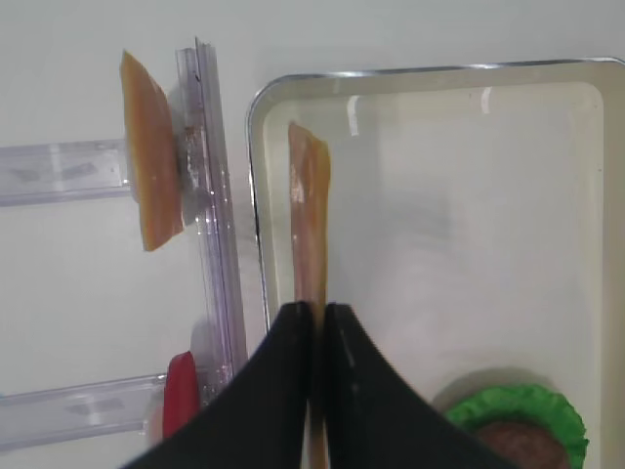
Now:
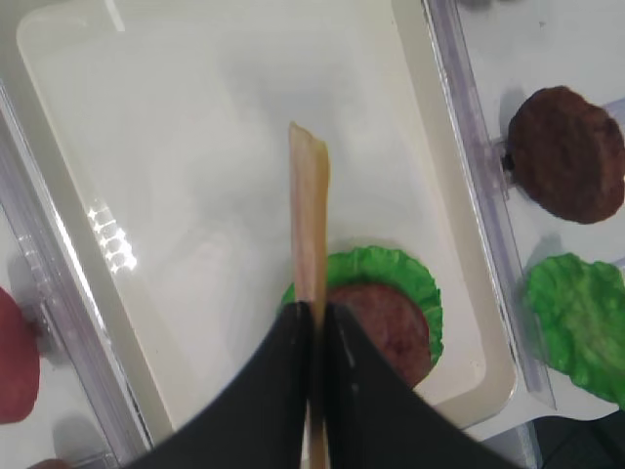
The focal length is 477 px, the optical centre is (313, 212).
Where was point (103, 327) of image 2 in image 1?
hidden
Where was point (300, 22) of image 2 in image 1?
[514, 157]
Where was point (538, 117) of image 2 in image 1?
out of view
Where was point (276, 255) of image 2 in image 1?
[435, 367]
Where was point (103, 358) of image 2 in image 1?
hidden
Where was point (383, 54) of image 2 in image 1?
[582, 201]
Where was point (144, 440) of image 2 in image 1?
out of view
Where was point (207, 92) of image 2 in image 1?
[413, 203]
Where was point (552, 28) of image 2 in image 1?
out of view
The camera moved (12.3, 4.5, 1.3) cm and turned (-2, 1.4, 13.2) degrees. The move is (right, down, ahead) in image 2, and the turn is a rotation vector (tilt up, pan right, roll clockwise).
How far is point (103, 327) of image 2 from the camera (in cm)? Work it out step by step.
In image 1: hidden, so can't triangulate
Estimated depth ≈ 31.0 cm
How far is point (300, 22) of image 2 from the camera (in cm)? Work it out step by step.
In image 1: (514, 157)
Lens distortion: small
Without the rotation = (514, 157) rotated by (2, -1.4, -13.2) degrees = (482, 98)
Disparity in x = 482 - 300 = 182 px
Pixels from centre = 482 - 313 = 169 px
Depth = (focal length × move right - pixels from centre × move ahead) / disparity = (477 × 12.3 - 169 × 1.3) / 182 = (5867.1 - 219.7) / 182 = 5647.4 / 182 = 31.0 cm
